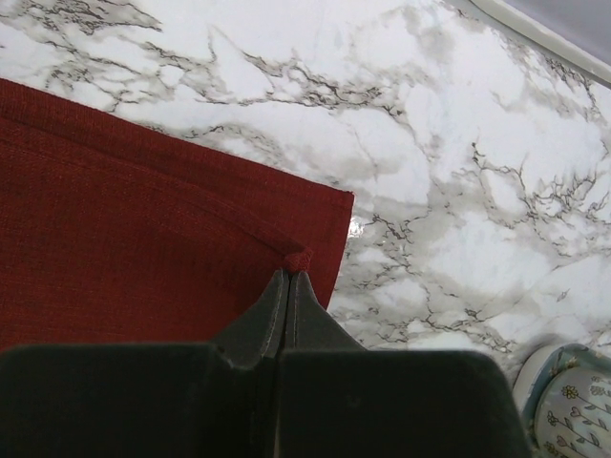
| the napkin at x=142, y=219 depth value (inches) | 6.9 |
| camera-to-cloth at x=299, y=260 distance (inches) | 8.0 |
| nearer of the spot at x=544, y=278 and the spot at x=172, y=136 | spot at x=172, y=136 |
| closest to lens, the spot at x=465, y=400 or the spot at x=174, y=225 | spot at x=465, y=400 |
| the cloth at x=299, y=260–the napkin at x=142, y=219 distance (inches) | 3.2 |
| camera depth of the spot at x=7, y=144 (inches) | 6.0 |
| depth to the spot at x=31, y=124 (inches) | 6.1 |
